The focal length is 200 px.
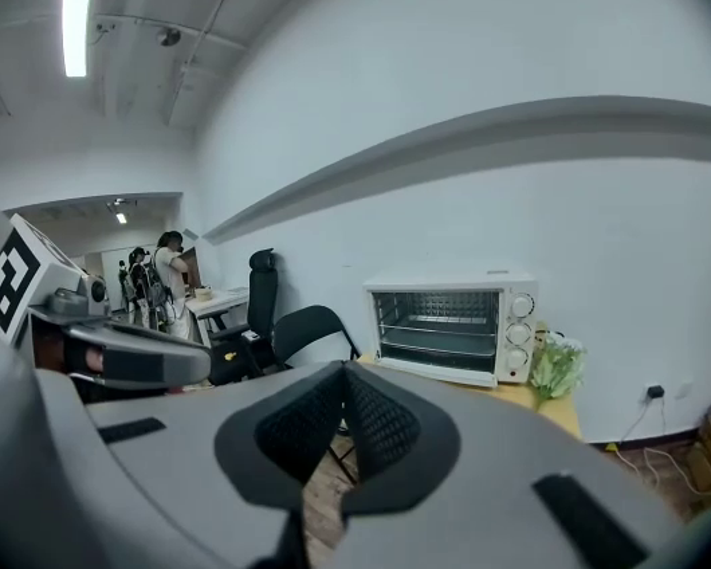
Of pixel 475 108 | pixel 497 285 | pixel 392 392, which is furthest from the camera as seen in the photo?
pixel 475 108

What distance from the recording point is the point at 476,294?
63.6cm

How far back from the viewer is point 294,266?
139.9 cm

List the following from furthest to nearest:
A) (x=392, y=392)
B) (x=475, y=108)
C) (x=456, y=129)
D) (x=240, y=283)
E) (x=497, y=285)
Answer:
(x=240, y=283)
(x=456, y=129)
(x=475, y=108)
(x=497, y=285)
(x=392, y=392)

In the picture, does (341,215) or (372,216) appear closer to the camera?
(372,216)

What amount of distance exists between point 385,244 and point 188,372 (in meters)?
0.917

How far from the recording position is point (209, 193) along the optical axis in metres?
1.850

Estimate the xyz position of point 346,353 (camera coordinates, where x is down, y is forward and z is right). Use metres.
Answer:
(0.452, 1.304, -0.055)

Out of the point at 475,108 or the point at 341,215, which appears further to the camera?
the point at 341,215

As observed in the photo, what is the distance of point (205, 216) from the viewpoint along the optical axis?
2.045m

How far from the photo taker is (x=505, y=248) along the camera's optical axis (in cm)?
66.3

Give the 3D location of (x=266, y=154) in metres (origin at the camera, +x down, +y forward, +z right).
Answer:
(-0.844, 1.104, -0.587)

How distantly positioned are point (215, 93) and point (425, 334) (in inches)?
123.29

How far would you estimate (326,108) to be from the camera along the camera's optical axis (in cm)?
75.9

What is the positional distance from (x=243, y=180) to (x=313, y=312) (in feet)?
3.861

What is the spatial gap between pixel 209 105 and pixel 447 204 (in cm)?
297.9

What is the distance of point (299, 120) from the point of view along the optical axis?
0.871 metres

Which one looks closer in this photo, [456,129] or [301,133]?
[456,129]

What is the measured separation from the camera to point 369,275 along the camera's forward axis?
3.447ft

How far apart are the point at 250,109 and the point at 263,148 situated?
483 mm

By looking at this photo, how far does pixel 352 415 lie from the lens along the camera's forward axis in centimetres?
10.2

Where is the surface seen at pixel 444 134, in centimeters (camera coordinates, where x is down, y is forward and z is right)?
(-56.6, 62.7, 35.2)

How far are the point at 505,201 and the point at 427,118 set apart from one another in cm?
41.1
